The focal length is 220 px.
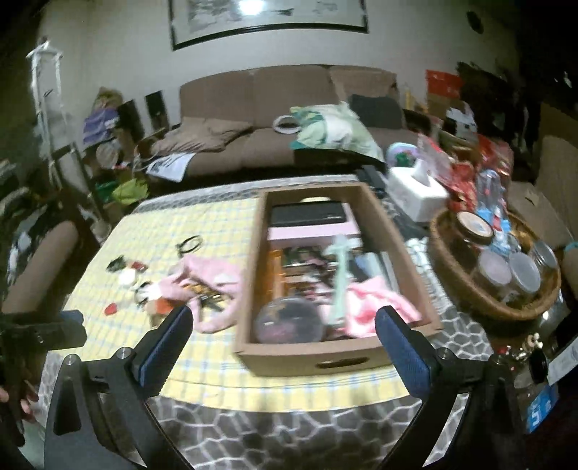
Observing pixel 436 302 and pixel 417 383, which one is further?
pixel 436 302

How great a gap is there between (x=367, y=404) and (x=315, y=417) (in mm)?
68

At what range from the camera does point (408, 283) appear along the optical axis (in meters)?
0.268

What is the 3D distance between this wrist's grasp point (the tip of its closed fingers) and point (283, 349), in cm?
10.8

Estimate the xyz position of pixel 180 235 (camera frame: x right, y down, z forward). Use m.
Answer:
(-0.265, -0.012, 0.527)

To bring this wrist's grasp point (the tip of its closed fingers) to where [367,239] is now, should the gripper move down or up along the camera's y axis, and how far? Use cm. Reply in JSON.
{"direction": "up", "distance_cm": 3.7}

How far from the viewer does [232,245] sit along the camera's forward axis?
483 mm

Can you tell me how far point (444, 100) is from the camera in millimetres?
1283

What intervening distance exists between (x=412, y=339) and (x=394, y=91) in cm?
189.3

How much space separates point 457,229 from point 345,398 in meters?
0.339

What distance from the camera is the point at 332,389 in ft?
0.774

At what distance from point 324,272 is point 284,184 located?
445 millimetres

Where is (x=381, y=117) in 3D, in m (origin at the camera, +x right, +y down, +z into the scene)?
(0.685, -0.862, 1.287)

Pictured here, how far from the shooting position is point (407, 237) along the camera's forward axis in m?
0.445

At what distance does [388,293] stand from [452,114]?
77.49 inches

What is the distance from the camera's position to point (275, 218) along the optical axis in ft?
1.524

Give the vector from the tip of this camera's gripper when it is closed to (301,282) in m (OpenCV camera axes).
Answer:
(0.028, 0.033, 0.233)

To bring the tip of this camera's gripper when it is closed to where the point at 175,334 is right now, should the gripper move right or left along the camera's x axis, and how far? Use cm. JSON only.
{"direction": "left", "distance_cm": 5.0}

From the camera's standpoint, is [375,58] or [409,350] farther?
[375,58]

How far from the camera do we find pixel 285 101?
4.634ft

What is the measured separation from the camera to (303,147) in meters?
1.005

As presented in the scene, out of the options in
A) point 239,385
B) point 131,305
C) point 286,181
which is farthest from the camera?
point 286,181

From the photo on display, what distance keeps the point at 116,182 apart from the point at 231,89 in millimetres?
1153

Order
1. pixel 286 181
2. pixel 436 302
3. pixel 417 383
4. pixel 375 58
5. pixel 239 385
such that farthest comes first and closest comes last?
pixel 375 58
pixel 286 181
pixel 436 302
pixel 239 385
pixel 417 383

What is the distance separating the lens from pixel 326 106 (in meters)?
1.274

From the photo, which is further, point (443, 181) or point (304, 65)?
point (304, 65)

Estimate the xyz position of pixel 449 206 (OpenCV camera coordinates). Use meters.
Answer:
(0.381, -0.078, 0.406)
